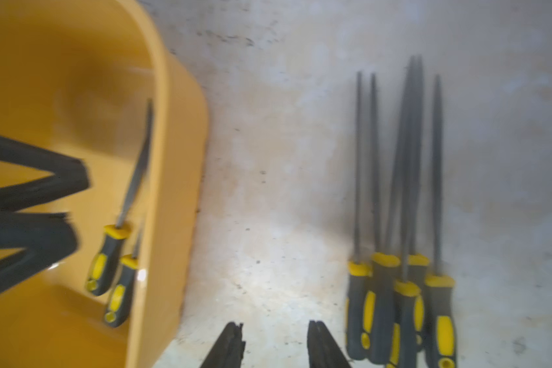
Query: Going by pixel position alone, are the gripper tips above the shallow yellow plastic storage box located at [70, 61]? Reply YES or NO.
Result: NO
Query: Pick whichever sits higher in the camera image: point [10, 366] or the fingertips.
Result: the fingertips
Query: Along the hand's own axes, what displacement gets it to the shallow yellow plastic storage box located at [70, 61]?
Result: left: 161 mm / up: 99 mm / forward: 130 mm
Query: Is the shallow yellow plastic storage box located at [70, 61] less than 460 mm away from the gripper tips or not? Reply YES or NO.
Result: YES
